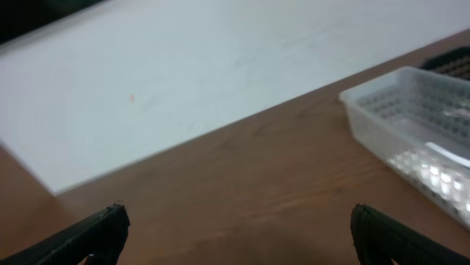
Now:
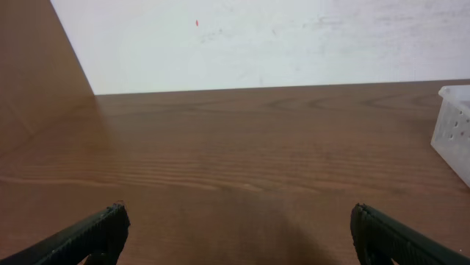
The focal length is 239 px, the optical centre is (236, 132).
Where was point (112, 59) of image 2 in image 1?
[62, 155]
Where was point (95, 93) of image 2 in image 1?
[54, 191]
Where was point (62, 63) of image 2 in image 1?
[9, 178]
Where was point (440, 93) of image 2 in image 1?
[341, 99]
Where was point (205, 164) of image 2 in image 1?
[178, 226]
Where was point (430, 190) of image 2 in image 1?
[362, 178]
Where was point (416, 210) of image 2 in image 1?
[356, 201]
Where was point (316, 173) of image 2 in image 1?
[273, 198]
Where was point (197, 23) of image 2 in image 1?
[132, 97]
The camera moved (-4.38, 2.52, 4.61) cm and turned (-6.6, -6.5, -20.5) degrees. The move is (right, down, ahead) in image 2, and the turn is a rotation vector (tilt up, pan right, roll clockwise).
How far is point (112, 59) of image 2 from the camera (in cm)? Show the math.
Same point in image 1: (62, 155)
Lens distortion: small
Corrected for the turn = (62, 155) rotated by (6.6, 6.5, 20.5) degrees = (106, 73)
Shift in y = 73 - 59 = 14 px
Pixels from centre = 73 - 132 = -59 px
Depth = (focal length * move down - pixels from centre * move ahead) / shift = (239 * 2.52 - (-59) * 4.61) / 14 = (602.28 - (-271.99)) / 14 = 874.27 / 14 = 62.4 cm
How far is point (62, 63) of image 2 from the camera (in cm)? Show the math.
Same point in image 1: (9, 178)
Lens distortion: small
Corrected for the turn = (9, 178) rotated by (6.6, 6.5, 20.5) degrees = (58, 77)
Shift in y = 77 - 63 = 14 px
Pixels from centre = 77 - 132 = -55 px
Depth = (focal length * move down - pixels from centre * move ahead) / shift = (239 * 2.52 - (-55) * 4.61) / 14 = (602.28 - (-253.55)) / 14 = 855.83 / 14 = 61.1 cm
